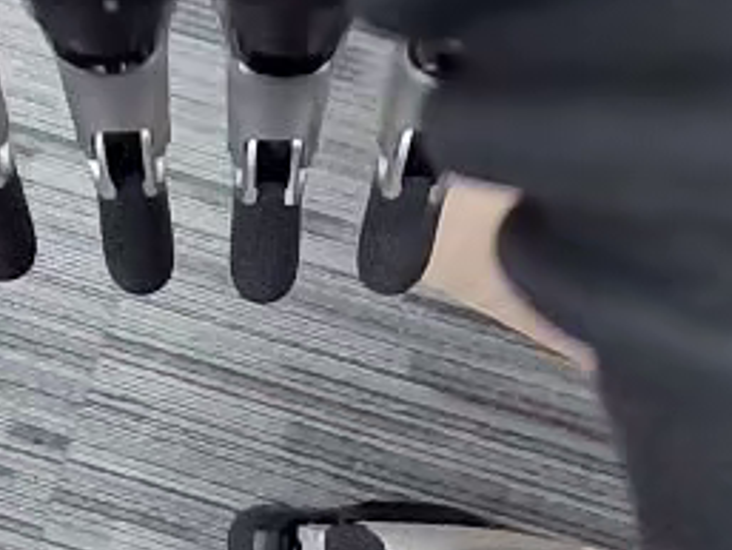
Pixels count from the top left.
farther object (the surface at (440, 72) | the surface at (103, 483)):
The surface at (103, 483).
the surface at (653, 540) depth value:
0.061 meters.
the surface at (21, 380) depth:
0.613 meters.
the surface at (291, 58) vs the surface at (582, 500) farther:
The surface at (582, 500).
